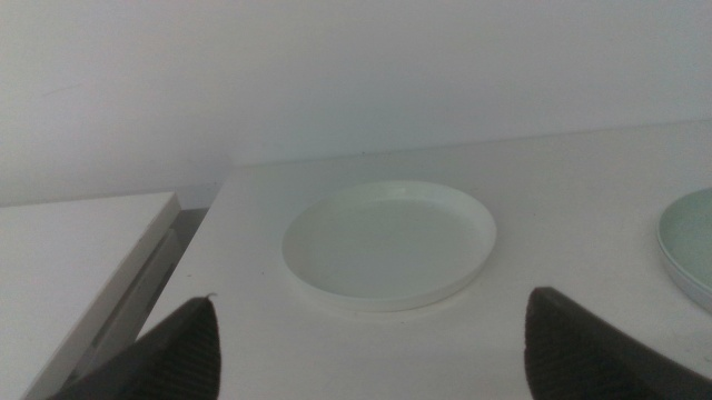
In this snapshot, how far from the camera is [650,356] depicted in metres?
0.085

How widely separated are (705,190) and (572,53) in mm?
211

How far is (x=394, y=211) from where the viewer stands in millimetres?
498

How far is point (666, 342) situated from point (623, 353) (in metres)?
0.284

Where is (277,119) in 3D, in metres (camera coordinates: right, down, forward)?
(-0.094, -0.098, 0.608)

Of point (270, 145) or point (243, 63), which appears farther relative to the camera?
point (270, 145)

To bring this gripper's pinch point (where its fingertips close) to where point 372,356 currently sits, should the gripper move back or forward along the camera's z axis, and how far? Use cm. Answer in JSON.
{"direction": "forward", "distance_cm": 22.0}

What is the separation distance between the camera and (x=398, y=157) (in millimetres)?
612

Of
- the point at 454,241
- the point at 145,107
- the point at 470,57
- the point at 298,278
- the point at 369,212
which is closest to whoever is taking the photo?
the point at 298,278

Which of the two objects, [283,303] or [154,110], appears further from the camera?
[154,110]

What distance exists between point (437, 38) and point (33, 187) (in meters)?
0.548

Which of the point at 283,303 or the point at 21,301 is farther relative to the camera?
the point at 21,301

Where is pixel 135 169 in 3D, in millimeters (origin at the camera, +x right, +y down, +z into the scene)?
(-282, -40, 648)

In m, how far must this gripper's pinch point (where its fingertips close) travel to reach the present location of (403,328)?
0.249

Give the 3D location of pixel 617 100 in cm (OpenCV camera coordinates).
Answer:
(30.6, -11.7, 59.0)

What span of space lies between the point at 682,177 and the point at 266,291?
1.346 ft

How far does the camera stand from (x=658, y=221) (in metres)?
0.397

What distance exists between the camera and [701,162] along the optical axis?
510mm

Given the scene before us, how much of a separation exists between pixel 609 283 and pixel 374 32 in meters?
0.348

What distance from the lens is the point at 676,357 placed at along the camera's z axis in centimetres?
30.8

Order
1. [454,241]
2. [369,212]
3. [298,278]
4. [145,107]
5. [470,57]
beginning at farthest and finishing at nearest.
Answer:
[145,107]
[470,57]
[369,212]
[454,241]
[298,278]

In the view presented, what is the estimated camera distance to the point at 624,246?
409 mm

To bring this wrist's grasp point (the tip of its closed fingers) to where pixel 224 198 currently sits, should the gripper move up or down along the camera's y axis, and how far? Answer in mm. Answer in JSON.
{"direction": "up", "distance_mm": 34}

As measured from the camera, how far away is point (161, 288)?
511 millimetres

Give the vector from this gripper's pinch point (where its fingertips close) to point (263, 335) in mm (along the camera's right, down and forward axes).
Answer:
(-72, 68, 250)

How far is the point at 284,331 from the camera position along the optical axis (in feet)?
1.215

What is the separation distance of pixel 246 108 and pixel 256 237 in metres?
0.188
